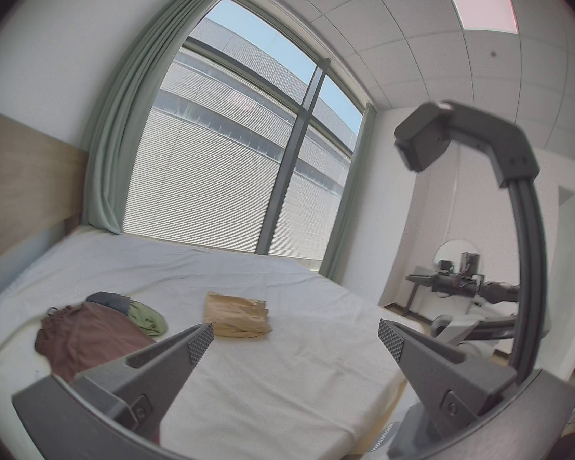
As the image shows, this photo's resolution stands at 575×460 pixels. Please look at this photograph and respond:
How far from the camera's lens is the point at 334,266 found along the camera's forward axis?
2.331 meters

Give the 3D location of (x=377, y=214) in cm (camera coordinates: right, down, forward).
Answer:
(115.1, -20.6, 211.1)

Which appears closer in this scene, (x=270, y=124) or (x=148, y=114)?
(x=148, y=114)

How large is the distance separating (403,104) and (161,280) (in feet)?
10.842

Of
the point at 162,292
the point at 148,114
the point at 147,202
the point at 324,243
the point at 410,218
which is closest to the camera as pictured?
the point at 162,292

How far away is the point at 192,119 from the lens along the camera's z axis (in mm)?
1208

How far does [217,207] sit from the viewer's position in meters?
1.525

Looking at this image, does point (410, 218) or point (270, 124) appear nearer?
point (270, 124)

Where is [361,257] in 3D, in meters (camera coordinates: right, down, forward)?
(0.960, 0.348, 2.165)

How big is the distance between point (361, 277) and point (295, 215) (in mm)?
1156

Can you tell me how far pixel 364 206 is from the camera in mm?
2254

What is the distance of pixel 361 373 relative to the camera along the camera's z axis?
1.512ft

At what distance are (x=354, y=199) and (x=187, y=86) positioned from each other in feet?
7.369

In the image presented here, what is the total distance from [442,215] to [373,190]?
1172 millimetres

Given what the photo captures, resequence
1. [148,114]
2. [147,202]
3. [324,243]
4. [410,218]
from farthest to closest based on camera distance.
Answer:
[324,243] > [410,218] > [147,202] > [148,114]

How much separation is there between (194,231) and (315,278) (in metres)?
1.123

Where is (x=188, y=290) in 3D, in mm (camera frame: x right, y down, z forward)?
(-431, 260, 687)

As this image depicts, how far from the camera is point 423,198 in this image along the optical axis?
214.4cm

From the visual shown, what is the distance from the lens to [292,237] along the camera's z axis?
2.056m

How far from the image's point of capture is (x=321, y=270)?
2.319 metres

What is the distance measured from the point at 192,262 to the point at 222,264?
0.718ft

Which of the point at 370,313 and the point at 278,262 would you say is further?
the point at 278,262

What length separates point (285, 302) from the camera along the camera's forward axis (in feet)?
2.895
